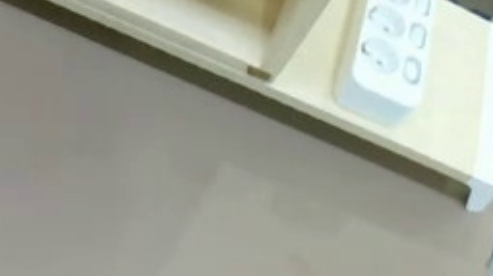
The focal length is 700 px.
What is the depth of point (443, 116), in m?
0.655
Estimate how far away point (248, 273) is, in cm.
57.3
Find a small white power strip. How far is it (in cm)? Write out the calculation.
Pixel: (389, 33)
Edges: (353, 24), (427, 46)
Span in the image = √((427 - 353)² + (46 - 24)²) = 77 px
True span ≈ 7.3 cm
Depth = focal length · true span / span in the image = 700 · 7.3 / 77 = 66.4 cm
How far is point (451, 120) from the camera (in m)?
0.655
